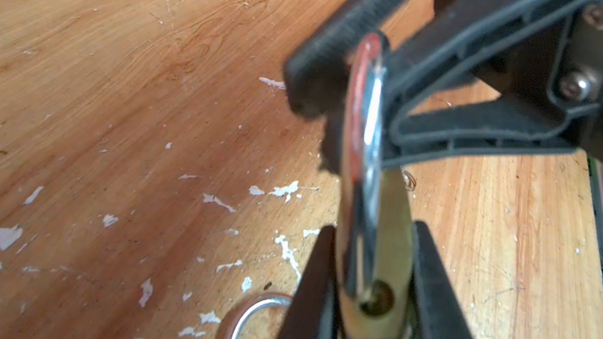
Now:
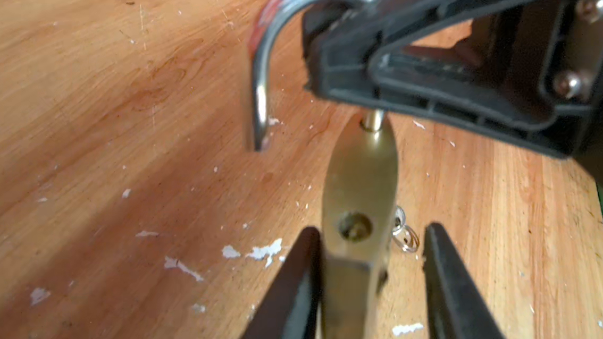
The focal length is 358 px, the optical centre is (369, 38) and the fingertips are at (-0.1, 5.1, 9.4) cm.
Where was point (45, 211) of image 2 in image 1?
[107, 159]
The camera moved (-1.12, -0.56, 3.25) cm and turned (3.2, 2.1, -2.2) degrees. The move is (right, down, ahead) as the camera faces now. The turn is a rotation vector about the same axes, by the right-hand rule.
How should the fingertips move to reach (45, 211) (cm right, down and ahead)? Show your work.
In image 1: (107, 159)
Lens distortion: small
Without the rotation = (107, 159) rotated by (-3.2, -2.1, 2.2) degrees = (75, 175)
Disparity in y = 175 - 211 = -36 px
Pixels from centre = 175 - 38 = 137 px
Depth = (focal length · move down - pixels from centre · move ahead) / disparity = (358 · (-0.56) - 137 · 3.25) / (-36) = (-200.48 - 445.25) / (-36) = -645.73 / (-36) = 17.9 cm
Right of the camera ≈ -16.3 cm
Down from the camera ≈ 8.2 cm
Offset = (right, down, depth) - fingertips = (-16.3, 8.2, 17.9) - (-0.1, 5.1, 9.4) = (-16.2, 3.1, 8.5) cm
Between the fingers? no
